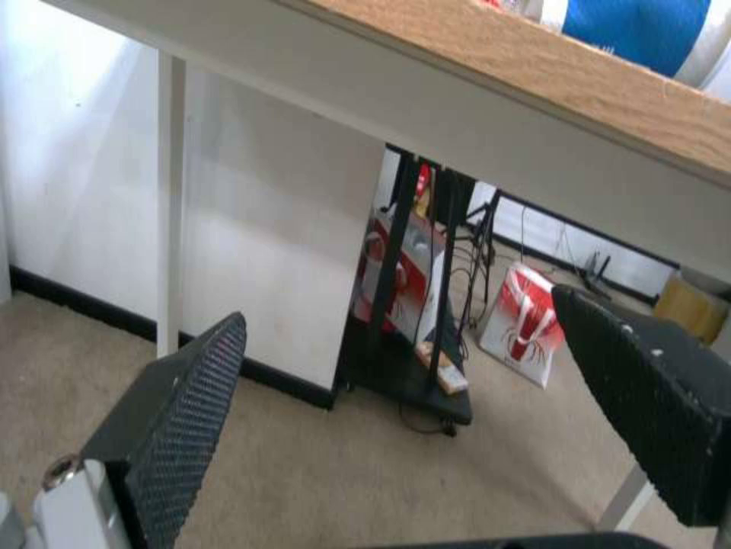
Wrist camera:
| front-most of point (392, 229), point (362, 138) | Point (362, 138) |
| depth to point (689, 470) | 2.7 in |
| measured depth of point (646, 115) | 6.4 in |
